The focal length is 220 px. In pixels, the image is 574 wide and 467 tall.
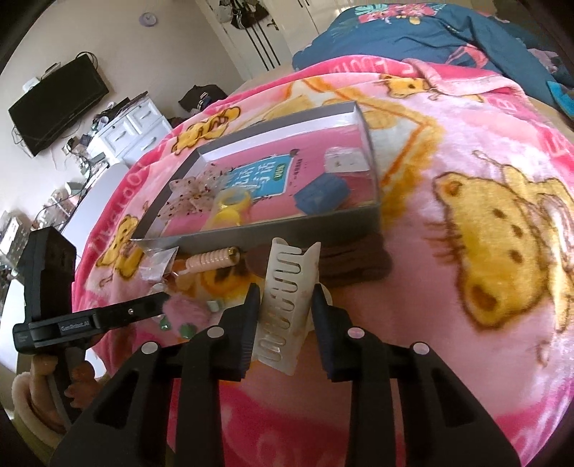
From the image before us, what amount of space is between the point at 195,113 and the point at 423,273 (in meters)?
2.120

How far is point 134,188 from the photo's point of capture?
491 millimetres

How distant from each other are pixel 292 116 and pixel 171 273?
28.1 centimetres

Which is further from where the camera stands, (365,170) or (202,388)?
(365,170)

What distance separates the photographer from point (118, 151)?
1023 mm

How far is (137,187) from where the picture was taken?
494 millimetres

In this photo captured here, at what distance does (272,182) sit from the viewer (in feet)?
0.855

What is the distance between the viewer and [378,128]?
0.872ft

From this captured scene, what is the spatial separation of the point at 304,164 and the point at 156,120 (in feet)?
5.215

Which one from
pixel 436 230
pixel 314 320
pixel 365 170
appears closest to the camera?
pixel 314 320

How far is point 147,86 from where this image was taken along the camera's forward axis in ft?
4.586

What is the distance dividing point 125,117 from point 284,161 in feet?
4.819

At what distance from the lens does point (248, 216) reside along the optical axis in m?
0.232

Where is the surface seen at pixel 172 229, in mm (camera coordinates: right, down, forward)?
(-166, -10, 293)

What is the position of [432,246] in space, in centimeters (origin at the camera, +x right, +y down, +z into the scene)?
(11.1, 0.8, 14.0)

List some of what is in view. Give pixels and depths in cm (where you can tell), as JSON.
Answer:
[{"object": "blue quilt", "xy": [448, 32]}, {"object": "brown hair clip", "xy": [355, 262], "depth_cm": 14.4}, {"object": "grey box", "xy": [287, 226], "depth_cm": 16.2}, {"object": "small blue box", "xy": [320, 194], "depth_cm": 18.1}]

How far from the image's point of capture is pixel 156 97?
59.73 inches

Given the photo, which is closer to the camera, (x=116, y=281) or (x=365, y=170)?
(x=365, y=170)
